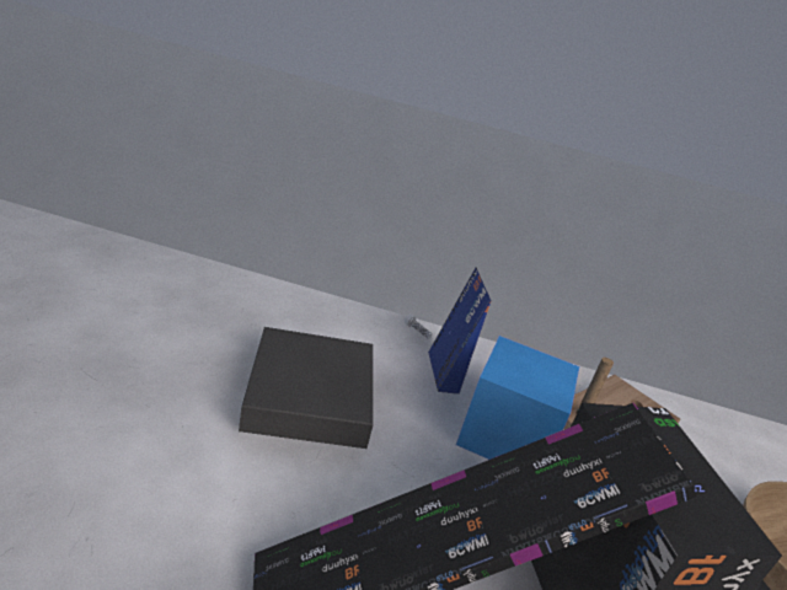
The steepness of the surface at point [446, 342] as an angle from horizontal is 78 degrees.
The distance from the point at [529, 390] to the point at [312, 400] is 129 millimetres.
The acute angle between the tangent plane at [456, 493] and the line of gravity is 56 degrees.
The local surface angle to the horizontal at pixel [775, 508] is 58 degrees.
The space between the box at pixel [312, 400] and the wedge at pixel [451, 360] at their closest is 50 millimetres.
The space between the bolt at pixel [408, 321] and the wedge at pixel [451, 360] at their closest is 14 millimetres.
